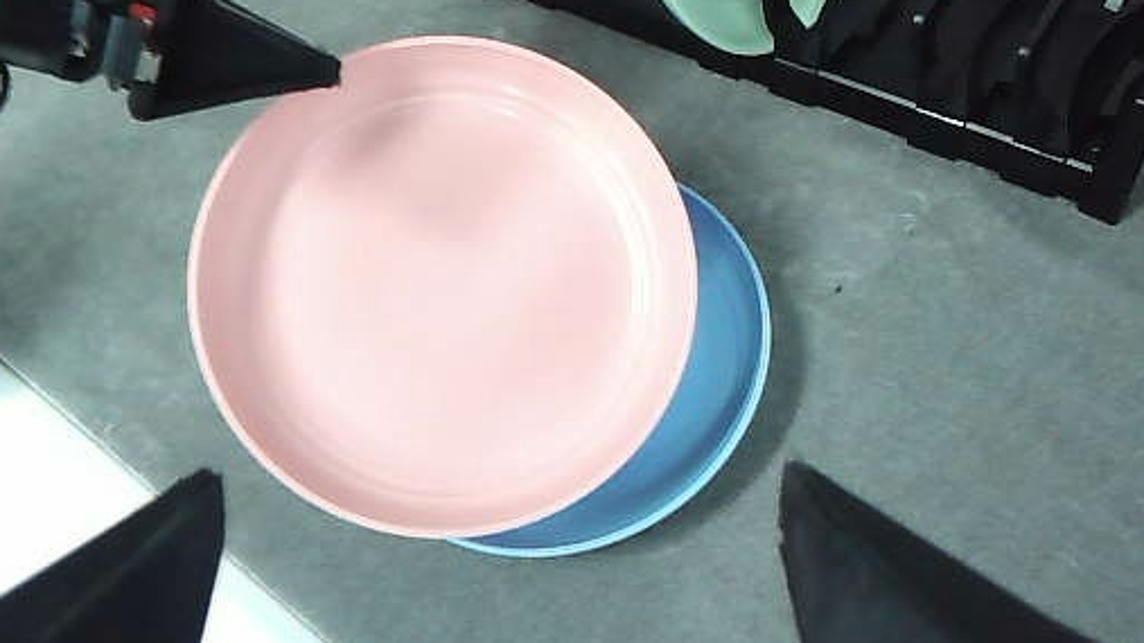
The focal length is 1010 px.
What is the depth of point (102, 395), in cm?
54.5
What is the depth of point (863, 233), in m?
0.471
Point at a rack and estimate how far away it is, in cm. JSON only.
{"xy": [980, 102], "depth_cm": 46.4}
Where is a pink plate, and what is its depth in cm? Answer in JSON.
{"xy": [441, 271], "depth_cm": 42.3}
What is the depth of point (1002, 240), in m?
0.451
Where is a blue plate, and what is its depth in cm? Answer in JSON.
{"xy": [729, 362], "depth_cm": 44.0}
